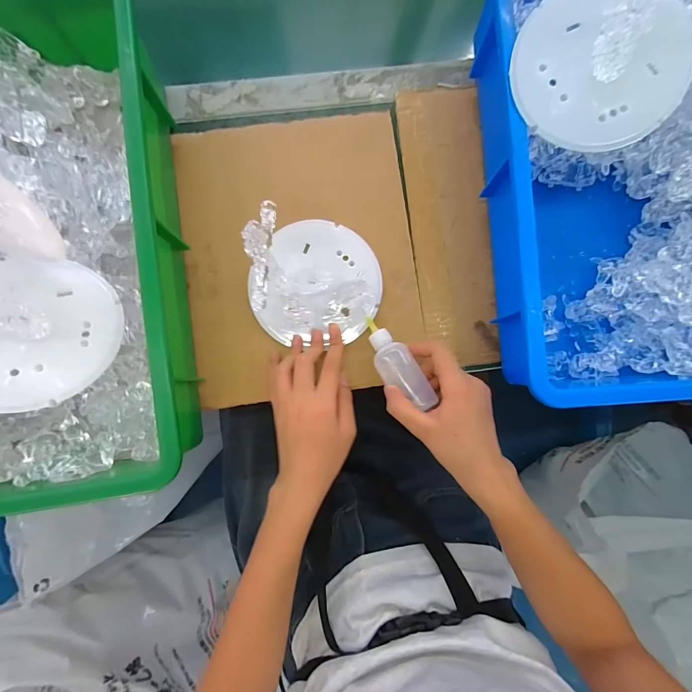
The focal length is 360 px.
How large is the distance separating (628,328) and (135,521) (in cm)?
79.2

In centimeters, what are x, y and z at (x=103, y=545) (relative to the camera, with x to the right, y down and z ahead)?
(-40.8, 33.9, 62.2)

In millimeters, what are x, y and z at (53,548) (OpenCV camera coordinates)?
(-450, 313, 571)

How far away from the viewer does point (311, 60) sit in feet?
4.710

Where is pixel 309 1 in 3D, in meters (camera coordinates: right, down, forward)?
(-0.126, -1.231, 1.315)

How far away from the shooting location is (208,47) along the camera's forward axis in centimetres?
148.9

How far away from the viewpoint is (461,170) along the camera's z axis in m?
0.382

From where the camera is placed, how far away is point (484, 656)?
11.98 inches

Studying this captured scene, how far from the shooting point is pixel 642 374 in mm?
320

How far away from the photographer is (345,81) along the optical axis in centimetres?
39.6

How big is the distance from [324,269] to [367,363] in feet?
0.339

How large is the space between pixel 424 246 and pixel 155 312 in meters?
0.256

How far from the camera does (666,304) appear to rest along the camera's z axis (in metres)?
0.296

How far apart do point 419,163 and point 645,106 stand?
7.49 inches

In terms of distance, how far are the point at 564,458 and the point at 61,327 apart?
87.8cm

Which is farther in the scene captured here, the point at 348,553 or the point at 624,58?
the point at 348,553

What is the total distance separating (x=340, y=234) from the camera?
0.371 meters

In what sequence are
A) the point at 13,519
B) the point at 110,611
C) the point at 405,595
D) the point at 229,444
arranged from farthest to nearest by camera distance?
the point at 110,611 > the point at 13,519 > the point at 229,444 > the point at 405,595

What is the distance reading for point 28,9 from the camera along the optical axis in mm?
321

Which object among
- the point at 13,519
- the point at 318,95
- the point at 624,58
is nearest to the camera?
the point at 624,58

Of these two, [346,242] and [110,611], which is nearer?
[346,242]

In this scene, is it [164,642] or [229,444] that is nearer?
[229,444]

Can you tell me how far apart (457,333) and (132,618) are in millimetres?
806
